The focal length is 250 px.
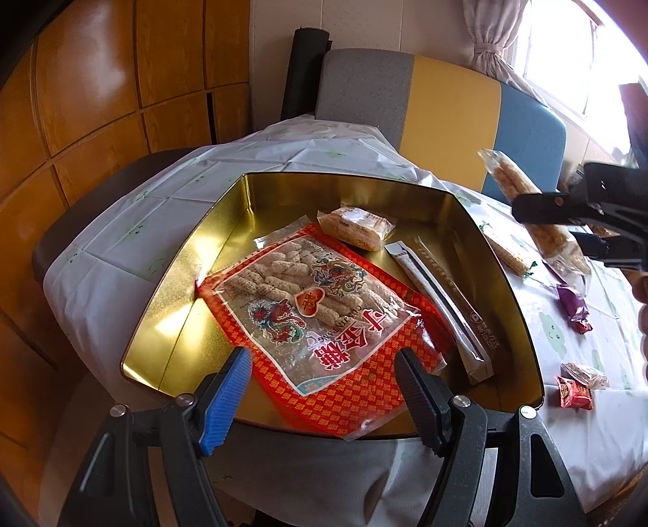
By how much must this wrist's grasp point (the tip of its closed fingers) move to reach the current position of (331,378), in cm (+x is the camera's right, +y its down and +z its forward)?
(0.6, 2.6, 2.0)

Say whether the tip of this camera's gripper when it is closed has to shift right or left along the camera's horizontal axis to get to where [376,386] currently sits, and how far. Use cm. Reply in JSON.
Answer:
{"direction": "right", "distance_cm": 3.5}

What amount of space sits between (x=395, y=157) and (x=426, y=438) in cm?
58.1

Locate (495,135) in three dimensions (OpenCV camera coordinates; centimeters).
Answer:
(68.3, -58.1, 67.0)

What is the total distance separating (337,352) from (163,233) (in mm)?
285

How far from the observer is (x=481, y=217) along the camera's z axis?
1.128 feet

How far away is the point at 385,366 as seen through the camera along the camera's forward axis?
0.160m

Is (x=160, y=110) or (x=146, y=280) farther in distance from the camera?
(x=160, y=110)

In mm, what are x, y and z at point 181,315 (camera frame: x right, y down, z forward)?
(-121, 28, 189)

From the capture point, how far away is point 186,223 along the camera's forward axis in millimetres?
303

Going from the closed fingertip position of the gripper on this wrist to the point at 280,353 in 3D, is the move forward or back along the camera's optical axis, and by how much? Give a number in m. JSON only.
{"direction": "forward", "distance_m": 0.031}

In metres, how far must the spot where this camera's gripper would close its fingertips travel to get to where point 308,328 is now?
0.056

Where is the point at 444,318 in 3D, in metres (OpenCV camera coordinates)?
(0.098, 0.028, 0.180)

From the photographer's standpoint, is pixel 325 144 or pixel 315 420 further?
pixel 325 144

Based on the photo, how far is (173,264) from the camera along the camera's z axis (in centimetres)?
17.3

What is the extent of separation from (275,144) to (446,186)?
0.386 m

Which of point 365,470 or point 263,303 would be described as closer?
point 365,470

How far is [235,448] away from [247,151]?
55.2cm

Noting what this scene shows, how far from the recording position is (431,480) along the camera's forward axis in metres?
0.117

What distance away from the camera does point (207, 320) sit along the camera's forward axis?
0.197 meters

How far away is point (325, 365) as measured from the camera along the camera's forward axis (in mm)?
159

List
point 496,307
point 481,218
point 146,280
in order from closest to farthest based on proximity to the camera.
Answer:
point 496,307
point 146,280
point 481,218

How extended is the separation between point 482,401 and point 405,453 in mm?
77

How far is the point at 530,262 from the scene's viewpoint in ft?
0.827

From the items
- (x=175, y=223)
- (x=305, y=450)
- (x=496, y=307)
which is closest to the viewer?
(x=305, y=450)

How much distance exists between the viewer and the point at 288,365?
6.06 inches

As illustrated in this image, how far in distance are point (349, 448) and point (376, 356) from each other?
0.067 m
